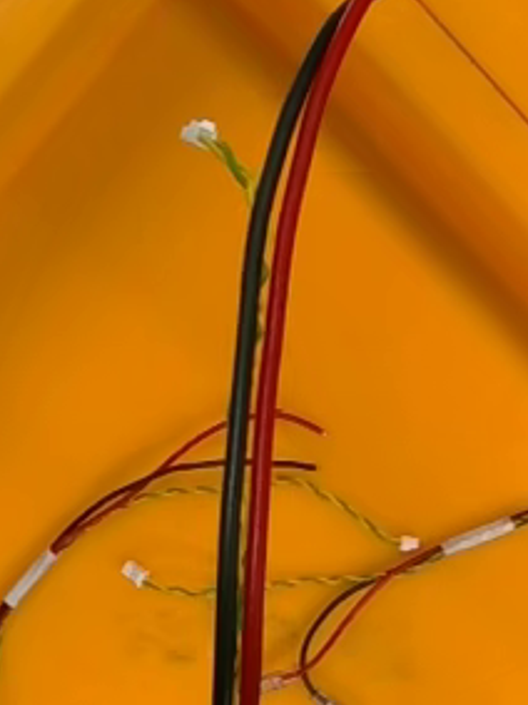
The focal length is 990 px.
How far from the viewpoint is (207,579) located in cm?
31.0

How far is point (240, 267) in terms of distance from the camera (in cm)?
29.5

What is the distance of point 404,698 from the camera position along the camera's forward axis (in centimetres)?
32.2

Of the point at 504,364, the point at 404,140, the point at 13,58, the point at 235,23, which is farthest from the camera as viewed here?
the point at 504,364

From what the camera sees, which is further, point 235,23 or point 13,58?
point 235,23

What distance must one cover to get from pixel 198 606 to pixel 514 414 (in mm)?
117

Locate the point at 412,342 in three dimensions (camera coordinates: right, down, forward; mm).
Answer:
(44, -2, 301)

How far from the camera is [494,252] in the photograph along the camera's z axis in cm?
27.9

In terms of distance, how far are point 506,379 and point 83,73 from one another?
152 millimetres

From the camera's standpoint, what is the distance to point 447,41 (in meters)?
0.225

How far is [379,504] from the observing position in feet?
1.016

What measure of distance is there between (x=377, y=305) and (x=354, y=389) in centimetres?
2.6

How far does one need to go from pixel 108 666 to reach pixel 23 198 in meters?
0.151

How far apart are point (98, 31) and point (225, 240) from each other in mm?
66

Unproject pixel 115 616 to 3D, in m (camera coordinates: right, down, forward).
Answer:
(-0.048, 0.086, 0.312)

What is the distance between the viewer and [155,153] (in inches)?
11.39

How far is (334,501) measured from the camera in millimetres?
308

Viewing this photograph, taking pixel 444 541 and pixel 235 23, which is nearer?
pixel 235 23

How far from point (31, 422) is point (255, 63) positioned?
0.403 ft

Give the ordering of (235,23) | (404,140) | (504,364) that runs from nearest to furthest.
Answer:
(404,140) < (235,23) < (504,364)

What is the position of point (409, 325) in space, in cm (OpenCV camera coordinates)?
(4.3, -0.7, 30.0)

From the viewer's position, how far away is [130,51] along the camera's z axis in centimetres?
28.5
